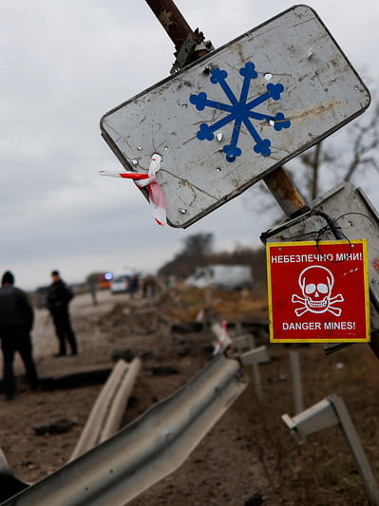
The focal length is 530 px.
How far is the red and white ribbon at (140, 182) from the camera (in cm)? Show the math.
Edge pixels: (101, 170), (166, 225)
Real span ≈ 32.0 cm
Span in pixels = √((166 − 101)² + (225 − 170)²) = 85 px
Depth = focal length × real span ÷ span in pixels = 530 × 32.0 ÷ 85 = 199.5 cm
